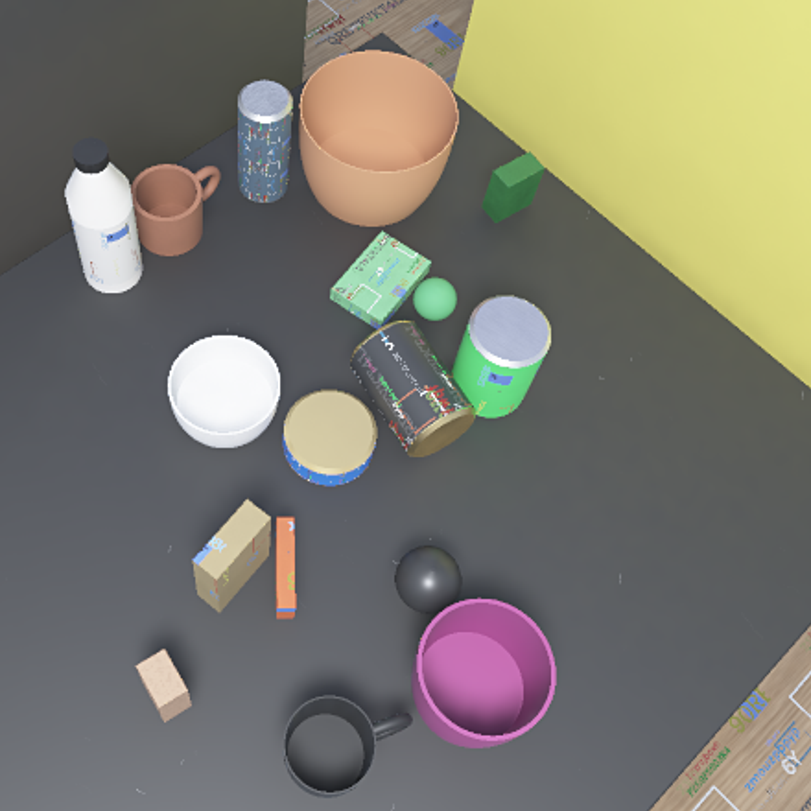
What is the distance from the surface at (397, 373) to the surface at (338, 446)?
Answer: 85 millimeters
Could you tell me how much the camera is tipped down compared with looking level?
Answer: 63 deg
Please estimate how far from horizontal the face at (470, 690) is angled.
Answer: 0 deg
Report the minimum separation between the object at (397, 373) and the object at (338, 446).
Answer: 8 millimeters
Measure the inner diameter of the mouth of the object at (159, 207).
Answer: 60 millimeters
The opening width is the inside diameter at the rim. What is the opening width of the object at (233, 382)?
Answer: 98 millimeters
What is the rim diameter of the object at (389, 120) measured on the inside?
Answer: 155 millimeters
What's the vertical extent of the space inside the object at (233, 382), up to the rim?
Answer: 36 millimeters
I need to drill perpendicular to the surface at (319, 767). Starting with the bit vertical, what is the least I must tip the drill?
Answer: 0 deg
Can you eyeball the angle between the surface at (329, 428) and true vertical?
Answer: 90 deg
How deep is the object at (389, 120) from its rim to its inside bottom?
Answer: 102 millimeters
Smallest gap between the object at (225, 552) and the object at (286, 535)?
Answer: 6 millimeters
